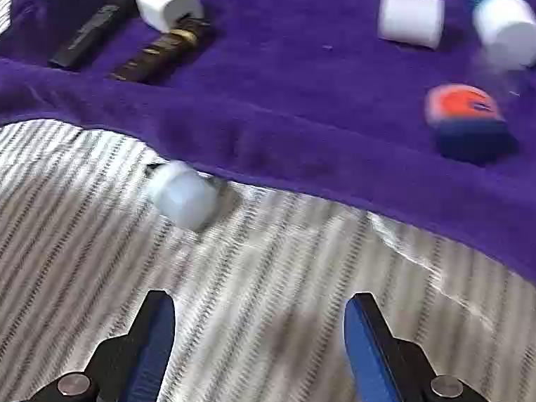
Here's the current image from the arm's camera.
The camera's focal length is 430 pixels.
I'd like to know the width of the white cap located at (x=183, y=193). Reply in plain English.
The white cap located at (x=183, y=193) is approximately 1.3 inches in width.
